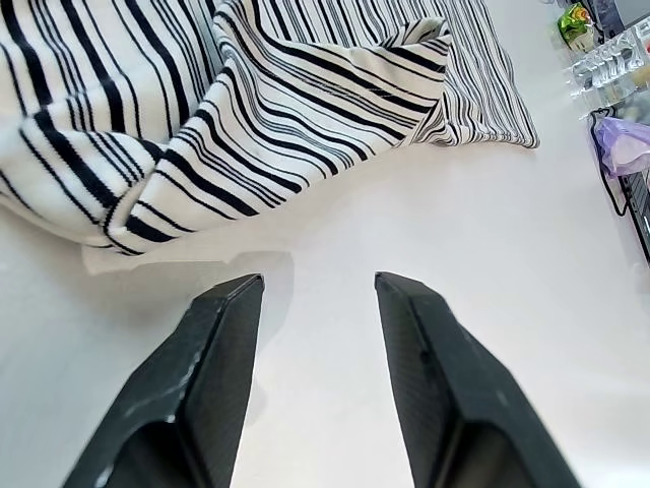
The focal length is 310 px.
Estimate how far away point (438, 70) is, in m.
0.15
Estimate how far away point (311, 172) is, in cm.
12.9
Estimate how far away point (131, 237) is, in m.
0.09
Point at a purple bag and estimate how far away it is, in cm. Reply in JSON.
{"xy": [624, 139], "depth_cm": 53.2}
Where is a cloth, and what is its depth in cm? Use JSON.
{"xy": [160, 121], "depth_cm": 10.0}
